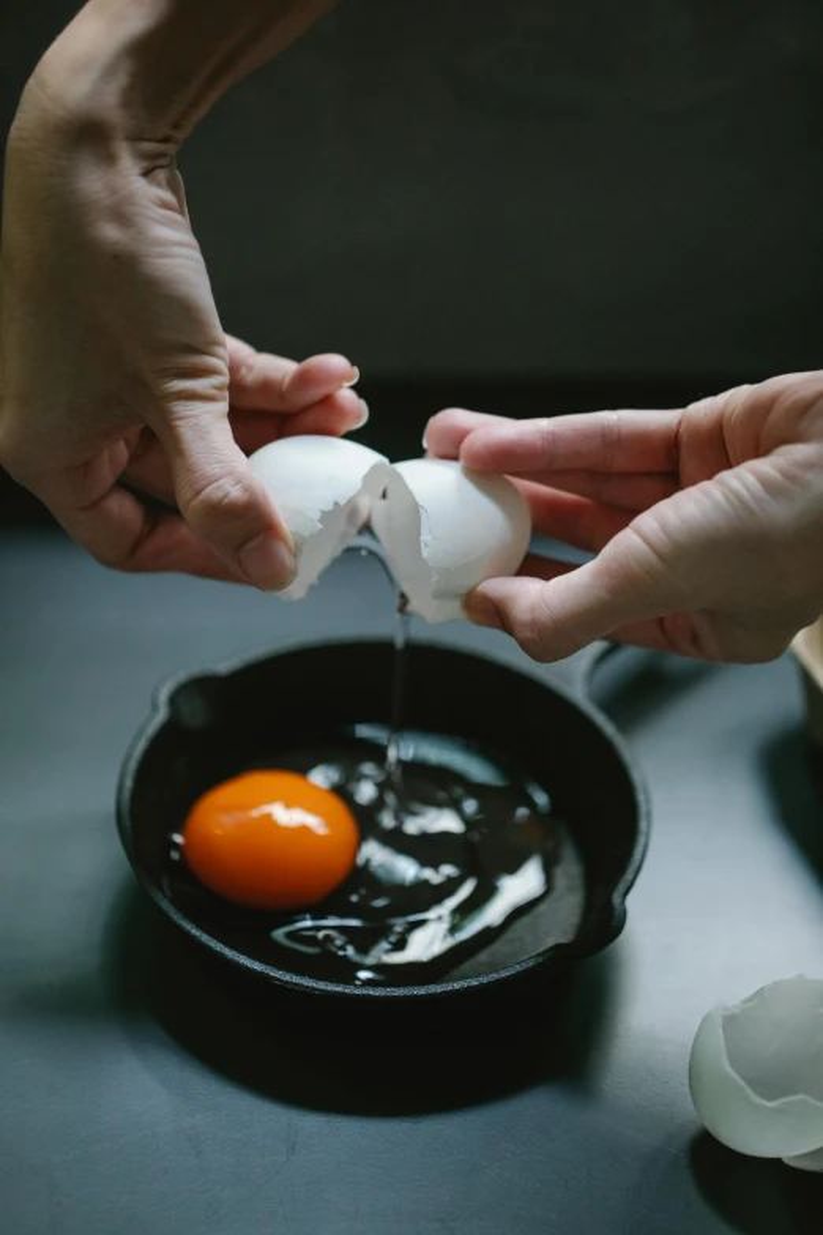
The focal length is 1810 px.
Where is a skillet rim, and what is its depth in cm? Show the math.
Position in the image: (391, 992)
Edge pixels: (117, 789), (637, 874)
Apparent size = √((637 - 117)² + (874 - 789)²) = 527 px
Real size ≈ 14.2 cm
Distance = focal length · real size / apparent size = 1810 · 14.2 / 527 = 48.8 cm
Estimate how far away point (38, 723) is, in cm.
61.8
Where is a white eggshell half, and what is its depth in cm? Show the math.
Position in the image: (448, 532)
Edge pixels: (420, 615), (469, 472)
Apparent size = √((469 - 420)² + (615 - 472)²) = 151 px
Real size ≈ 4.4 cm
Distance = focal length · real size / apparent size = 1810 · 4.4 / 151 = 52.7 cm
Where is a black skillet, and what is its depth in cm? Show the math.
Position in the image: (445, 707)
Edge pixels: (137, 740), (648, 825)
Apparent size = √((648 - 137)² + (825 - 740)²) = 518 px
Real size ≈ 16.4 cm
Distance = focal length · real size / apparent size = 1810 · 16.4 / 518 = 57.3 cm
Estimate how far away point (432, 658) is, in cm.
60.0
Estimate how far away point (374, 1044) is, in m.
0.51
